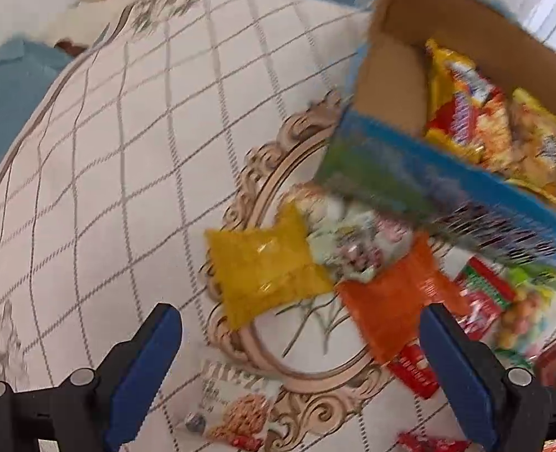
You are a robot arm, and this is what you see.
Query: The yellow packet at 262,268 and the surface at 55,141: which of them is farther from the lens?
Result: surface at 55,141
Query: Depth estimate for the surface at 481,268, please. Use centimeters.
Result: 28.4
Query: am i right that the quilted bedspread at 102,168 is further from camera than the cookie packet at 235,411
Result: Yes
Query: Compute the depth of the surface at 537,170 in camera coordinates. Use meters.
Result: 0.293
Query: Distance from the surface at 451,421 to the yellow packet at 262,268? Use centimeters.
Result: 23.0
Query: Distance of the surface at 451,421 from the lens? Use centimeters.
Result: 24.9
